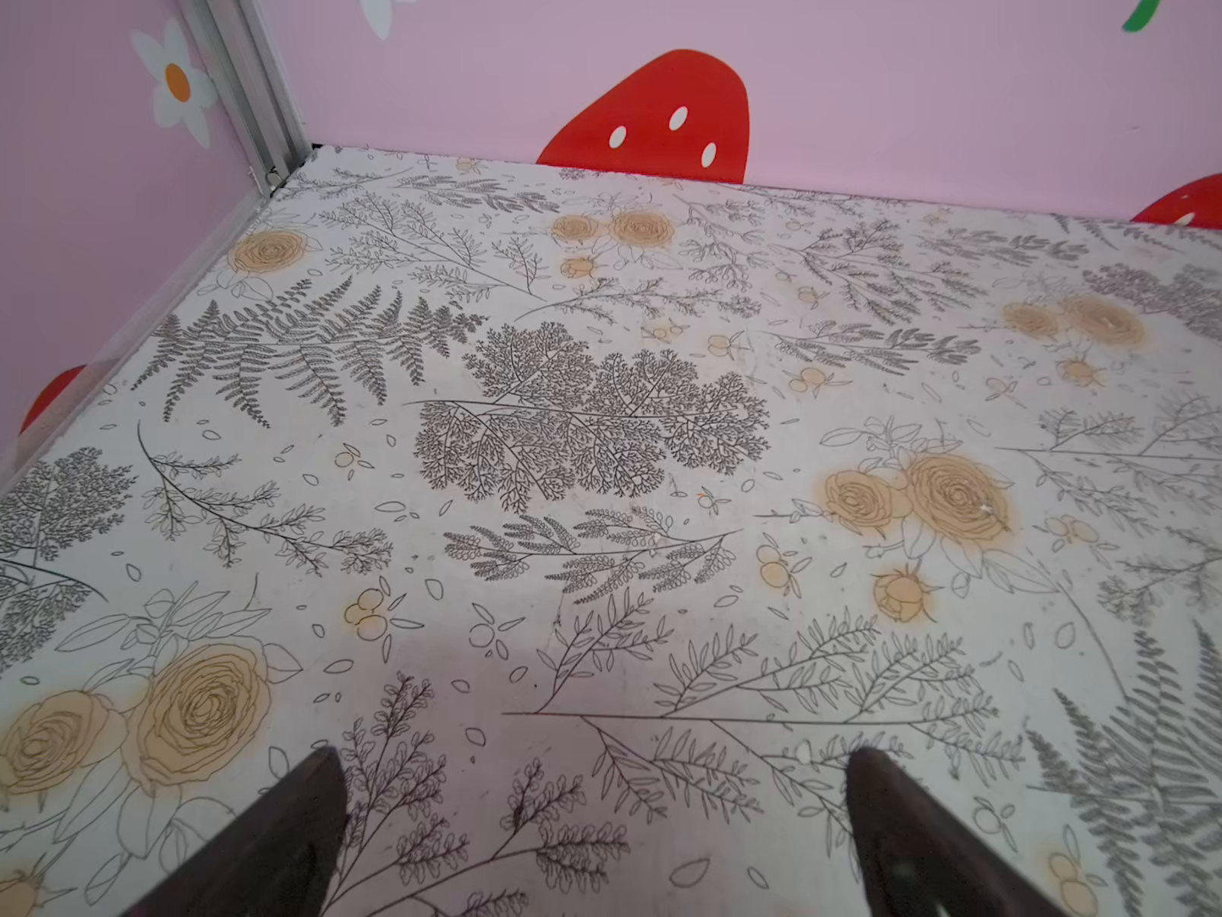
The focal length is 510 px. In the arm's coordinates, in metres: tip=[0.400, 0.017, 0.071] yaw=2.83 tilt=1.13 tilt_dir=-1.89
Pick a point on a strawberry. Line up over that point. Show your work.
Strawberry: at (670, 122)
Spot straight below the gripper: (599, 815)
Offset right in the picture ≈ 0.051 m
Offset up in the picture ≈ 0.367 m
Picture right, in the arm's axes = (cos(yaw), sin(yaw)) = (cos(2.83), sin(2.83)) = (-0.952, 0.307)
Picture up, in the arm's axes = (-sin(yaw), cos(yaw)) = (-0.307, -0.952)
Move = offset right × picture right + offset up × picture up = 0.051 × (-0.952, 0.307) + 0.367 × (-0.307, -0.952) = (-0.161, -0.334) m
Goal = tip + move = (0.400, 0.017) + (-0.161, -0.334) = (0.239, -0.317) m
Distance to move = √((-0.161)² + (-0.334)²) = 0.371 m
Lined up before moving (within 0.02 m)? 0.371 ≥ 0.02, so no
